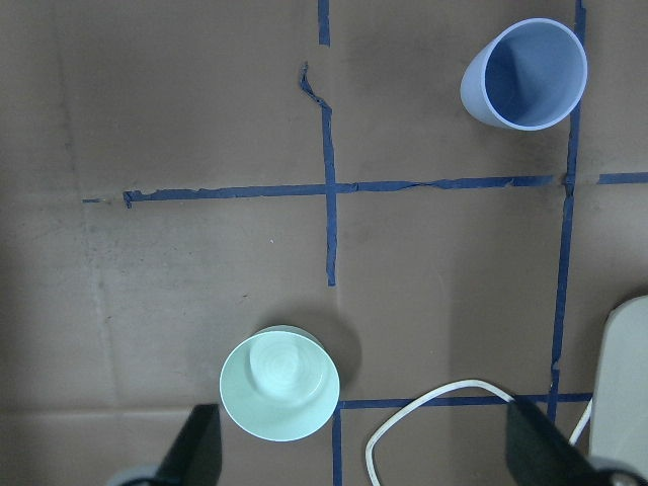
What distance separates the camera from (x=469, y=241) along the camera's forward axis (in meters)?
0.475

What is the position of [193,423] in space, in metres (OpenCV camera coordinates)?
(-0.038, 0.051, 0.129)

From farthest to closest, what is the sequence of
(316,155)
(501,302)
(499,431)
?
(499,431) → (501,302) → (316,155)

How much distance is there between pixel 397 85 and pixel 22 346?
479mm

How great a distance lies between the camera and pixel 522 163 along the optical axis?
458mm

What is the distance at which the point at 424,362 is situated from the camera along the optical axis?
0.503 meters

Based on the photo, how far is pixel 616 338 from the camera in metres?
0.476

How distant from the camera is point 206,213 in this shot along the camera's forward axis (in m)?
0.471

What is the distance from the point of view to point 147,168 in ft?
1.514

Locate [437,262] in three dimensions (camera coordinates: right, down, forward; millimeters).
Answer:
(110, 23, 480)

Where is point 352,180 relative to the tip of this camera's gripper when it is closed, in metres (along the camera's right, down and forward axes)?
(0.012, -0.119, 0.303)

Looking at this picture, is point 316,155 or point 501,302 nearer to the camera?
point 316,155

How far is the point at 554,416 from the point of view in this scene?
0.516 meters

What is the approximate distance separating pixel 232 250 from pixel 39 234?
0.197 metres

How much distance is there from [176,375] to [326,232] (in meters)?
0.228

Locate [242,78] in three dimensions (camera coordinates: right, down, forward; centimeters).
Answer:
(-8.3, -15.3, 44.3)

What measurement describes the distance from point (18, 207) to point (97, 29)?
19.4 centimetres

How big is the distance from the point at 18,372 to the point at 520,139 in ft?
1.913

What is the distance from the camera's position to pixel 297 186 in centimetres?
46.5

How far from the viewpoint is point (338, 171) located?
0.461m

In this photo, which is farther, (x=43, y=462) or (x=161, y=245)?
(x=43, y=462)

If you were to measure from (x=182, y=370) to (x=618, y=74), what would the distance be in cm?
53.0

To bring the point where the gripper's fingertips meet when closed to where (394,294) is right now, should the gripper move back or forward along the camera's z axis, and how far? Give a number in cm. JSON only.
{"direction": "forward", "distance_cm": 32.7}

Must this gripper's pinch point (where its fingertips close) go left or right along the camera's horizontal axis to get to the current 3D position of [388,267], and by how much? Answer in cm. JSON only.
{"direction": "right", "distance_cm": 4.9}

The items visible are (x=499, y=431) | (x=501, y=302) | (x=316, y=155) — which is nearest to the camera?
(x=316, y=155)

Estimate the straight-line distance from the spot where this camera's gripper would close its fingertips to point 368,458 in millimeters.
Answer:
411
